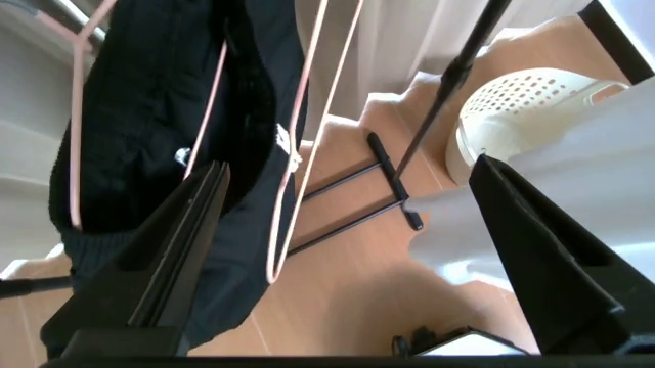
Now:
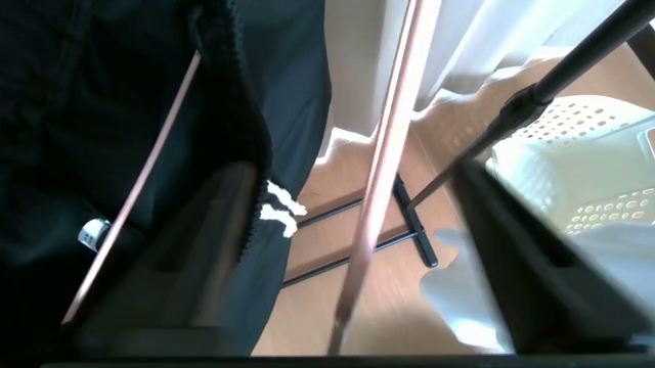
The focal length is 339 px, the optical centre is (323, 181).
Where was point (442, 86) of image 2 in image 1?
[419, 69]
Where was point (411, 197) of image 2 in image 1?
[395, 168]
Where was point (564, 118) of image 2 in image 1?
[524, 89]
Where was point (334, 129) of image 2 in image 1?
[325, 114]
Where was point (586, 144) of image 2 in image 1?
[546, 112]
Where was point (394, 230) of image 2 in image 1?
[384, 200]
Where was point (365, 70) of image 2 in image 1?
[347, 57]
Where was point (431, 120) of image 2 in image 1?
[411, 100]
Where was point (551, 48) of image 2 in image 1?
[516, 28]
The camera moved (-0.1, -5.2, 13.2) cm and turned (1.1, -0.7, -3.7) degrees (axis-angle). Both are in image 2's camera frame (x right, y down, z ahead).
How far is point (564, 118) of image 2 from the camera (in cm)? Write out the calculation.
In image 1: (524, 89)
Lens distortion: small
Without the rotation = (524, 89) rotated by (-1.1, 0.7, 3.7) degrees = (534, 109)
Disparity in x = 534 − 564 = -30 px
Pixels from centre = 534 − 323 = 211 px
Depth = (focal length × move right − pixels from centre × move ahead) ÷ disparity = (339 × (-0.1) − 211 × 13.2) ÷ (-30) = (-33.9 − 2785.2) ÷ (-30) = -2819.1 ÷ (-30) = 94.0 cm
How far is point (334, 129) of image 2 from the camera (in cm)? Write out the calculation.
In image 1: (325, 114)
Lens distortion: small
Without the rotation = (325, 114) rotated by (-1.1, 0.7, 3.7) degrees = (333, 121)
Disparity in y = 121 − 129 = -8 px, too small to triangulate
Depth by eye ≈ 108.6 cm
